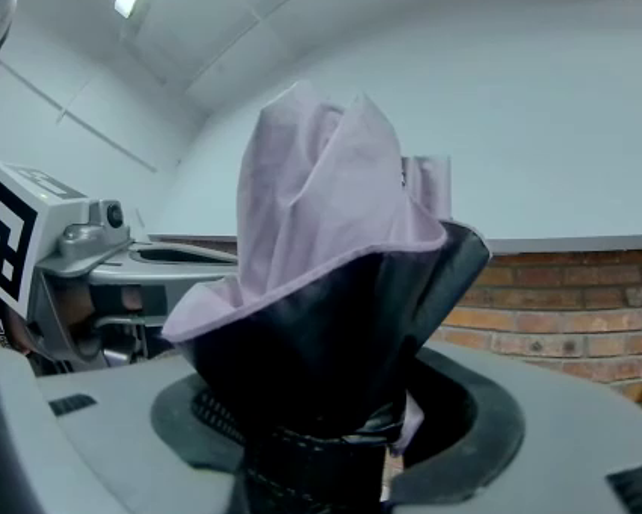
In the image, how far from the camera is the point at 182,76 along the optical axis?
2017mm

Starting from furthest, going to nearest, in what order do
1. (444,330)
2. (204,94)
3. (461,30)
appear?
(204,94) → (461,30) → (444,330)

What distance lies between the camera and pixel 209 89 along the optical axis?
2087mm

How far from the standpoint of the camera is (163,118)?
84.93 inches

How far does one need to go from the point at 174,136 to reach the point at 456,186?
10.079ft

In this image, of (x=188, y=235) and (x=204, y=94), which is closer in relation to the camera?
(x=188, y=235)

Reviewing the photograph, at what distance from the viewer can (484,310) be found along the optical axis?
52.0 centimetres

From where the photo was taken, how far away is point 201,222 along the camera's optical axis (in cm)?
135.4

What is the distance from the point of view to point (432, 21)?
30.09 inches

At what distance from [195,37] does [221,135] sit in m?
1.17

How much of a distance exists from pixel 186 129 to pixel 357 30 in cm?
233.7

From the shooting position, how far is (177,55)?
173.2 cm

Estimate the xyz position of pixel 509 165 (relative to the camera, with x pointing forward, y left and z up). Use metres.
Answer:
(0.446, -0.486, 0.220)

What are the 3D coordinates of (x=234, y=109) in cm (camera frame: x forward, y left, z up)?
(188.1, 86.9, 140.6)

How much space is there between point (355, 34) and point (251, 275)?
1901 mm

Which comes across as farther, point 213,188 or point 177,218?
point 177,218

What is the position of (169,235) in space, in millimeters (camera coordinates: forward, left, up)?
(1686, 1229, 145)

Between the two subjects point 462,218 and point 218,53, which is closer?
point 462,218

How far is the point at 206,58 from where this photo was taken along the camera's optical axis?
175.9cm

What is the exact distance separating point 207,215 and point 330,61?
4.221 feet

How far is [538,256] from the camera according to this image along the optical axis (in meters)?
0.46

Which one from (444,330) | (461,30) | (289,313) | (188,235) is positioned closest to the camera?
(289,313)

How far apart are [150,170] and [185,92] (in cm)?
107.5
